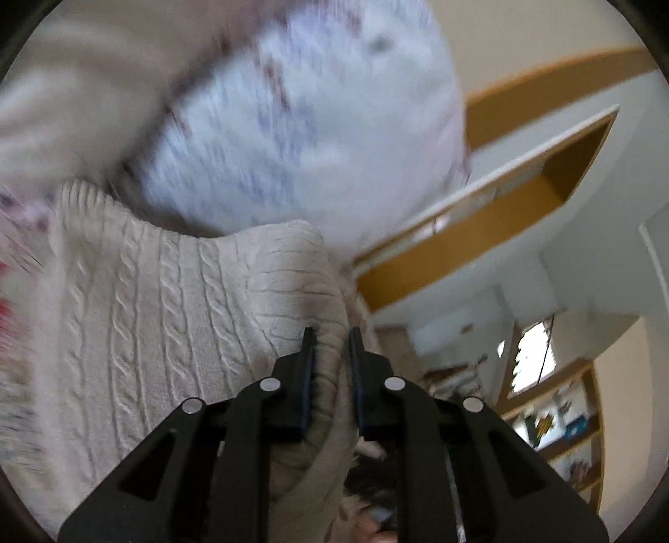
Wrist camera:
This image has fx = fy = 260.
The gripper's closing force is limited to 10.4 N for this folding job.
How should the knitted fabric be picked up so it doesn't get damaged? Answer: Grip a broad fold of it gently and lift slowly so the stitches don't snag or stretch.
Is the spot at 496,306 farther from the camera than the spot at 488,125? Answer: yes
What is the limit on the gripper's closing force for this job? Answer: The closing force is limited to 10.4 N.
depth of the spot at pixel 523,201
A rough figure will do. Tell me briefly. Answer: About 1.3 metres.
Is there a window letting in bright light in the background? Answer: Yes, there is.
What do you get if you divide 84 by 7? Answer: It's 12.
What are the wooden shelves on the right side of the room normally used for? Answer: They are normally used for storing and displaying items.
